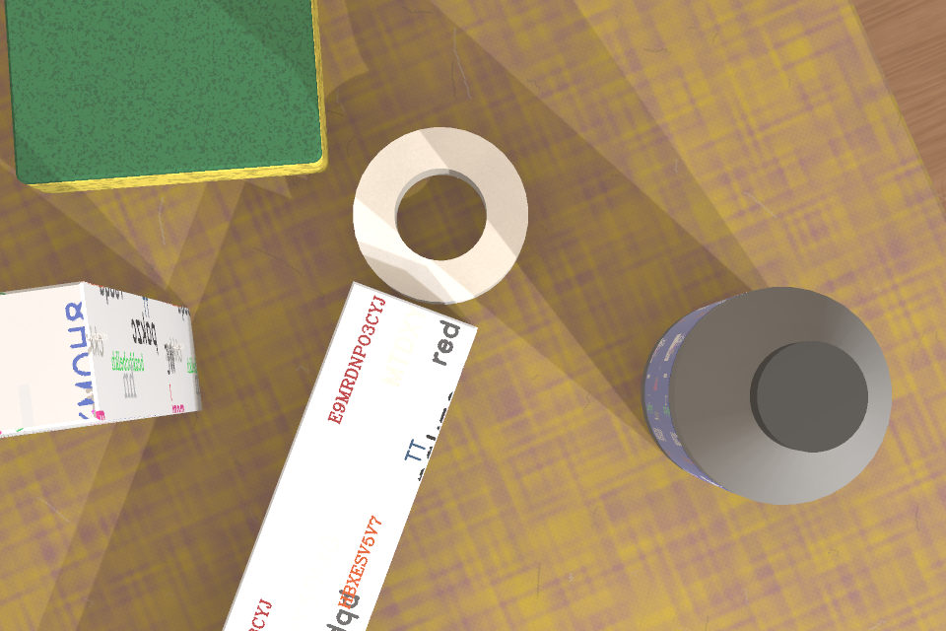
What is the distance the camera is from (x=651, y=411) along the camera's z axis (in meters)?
0.602

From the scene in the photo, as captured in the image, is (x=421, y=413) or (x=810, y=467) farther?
(x=421, y=413)

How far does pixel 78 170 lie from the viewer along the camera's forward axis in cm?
60.4

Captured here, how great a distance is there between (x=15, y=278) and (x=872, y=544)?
318mm

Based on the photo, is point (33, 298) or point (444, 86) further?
point (444, 86)

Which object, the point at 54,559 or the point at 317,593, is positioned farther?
the point at 54,559

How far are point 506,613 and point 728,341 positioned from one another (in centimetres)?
16.4

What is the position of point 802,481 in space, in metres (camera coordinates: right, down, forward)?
(0.095, 0.048, 0.517)

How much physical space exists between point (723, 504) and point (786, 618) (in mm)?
46

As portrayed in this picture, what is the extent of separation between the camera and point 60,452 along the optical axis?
0.636 meters

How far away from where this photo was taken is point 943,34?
1578 mm

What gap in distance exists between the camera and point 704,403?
0.518m

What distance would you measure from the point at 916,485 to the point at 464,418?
0.531ft

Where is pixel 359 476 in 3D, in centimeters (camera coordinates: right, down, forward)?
(-3.8, 5.4, 59.7)

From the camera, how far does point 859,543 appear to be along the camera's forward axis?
634 mm

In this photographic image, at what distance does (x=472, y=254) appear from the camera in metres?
0.619

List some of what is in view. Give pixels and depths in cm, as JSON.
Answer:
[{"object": "bottle", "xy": [769, 394], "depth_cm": 48.3}]

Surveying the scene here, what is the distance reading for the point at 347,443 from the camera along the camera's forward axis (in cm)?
59.7
